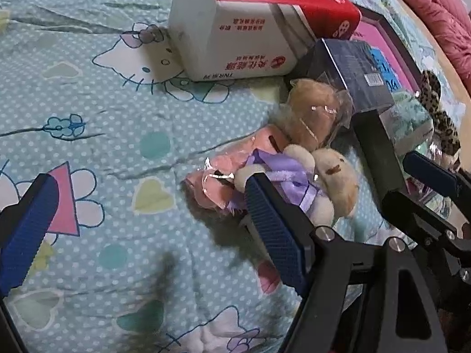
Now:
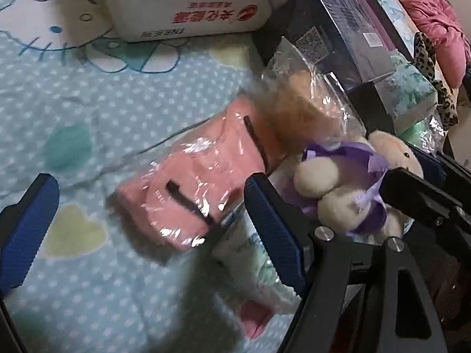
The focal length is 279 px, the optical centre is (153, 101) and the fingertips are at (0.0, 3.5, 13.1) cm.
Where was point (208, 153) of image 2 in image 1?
[242, 159]
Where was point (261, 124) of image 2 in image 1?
[282, 141]
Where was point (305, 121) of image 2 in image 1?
[309, 138]
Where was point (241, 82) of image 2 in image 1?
[270, 112]
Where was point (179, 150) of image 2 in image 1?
[223, 155]
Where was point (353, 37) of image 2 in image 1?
[354, 79]
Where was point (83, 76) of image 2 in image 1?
[165, 102]
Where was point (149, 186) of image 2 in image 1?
[202, 175]
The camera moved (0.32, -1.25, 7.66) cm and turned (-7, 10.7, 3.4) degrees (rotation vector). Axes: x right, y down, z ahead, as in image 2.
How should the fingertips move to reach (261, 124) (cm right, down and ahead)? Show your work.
Match in image 1: (282, 141)
Lens distortion: too large to triangulate
Estimated depth ≈ 14.6 cm
Right of the camera ≈ 6.0 cm
Down from the camera ≈ 1.3 cm
Offset = (right, down, depth) - fingertips = (6.0, 1.3, 14.6) - (0.0, 3.5, 13.1) = (6.0, -2.2, 1.5) cm
Is that point where the fingertips would close? no
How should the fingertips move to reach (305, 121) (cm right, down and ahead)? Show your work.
Match in image 1: (309, 138)
Lens distortion: too large to triangulate
Estimated depth ≈ 12.7 cm
Right of the camera ≈ 7.7 cm
Down from the camera ≈ 1.0 cm
Offset = (right, down, depth) - fingertips = (7.7, 1.0, 12.7) - (0.0, 3.5, 13.1) = (7.7, -2.5, -0.4) cm
Is that point where the fingertips would close? no
